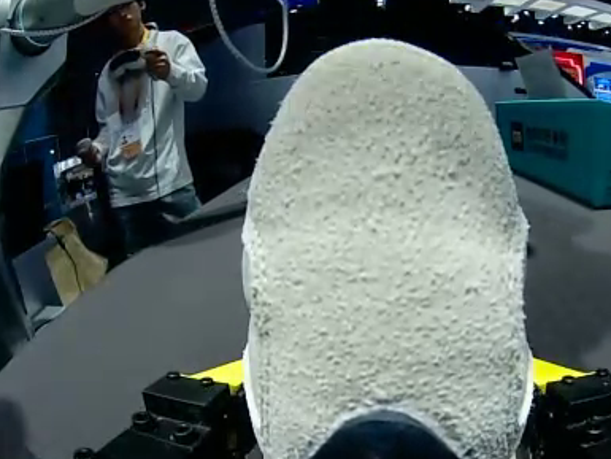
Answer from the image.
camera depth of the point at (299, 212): 70mm
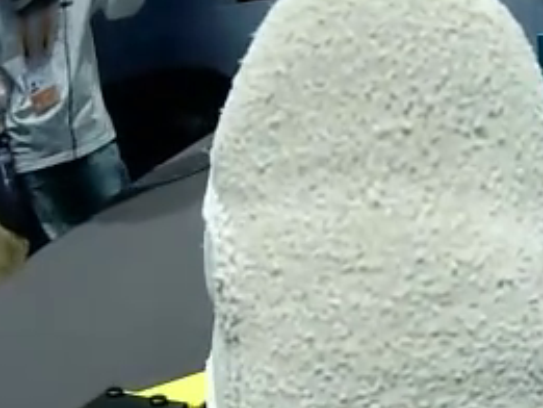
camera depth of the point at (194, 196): 477mm
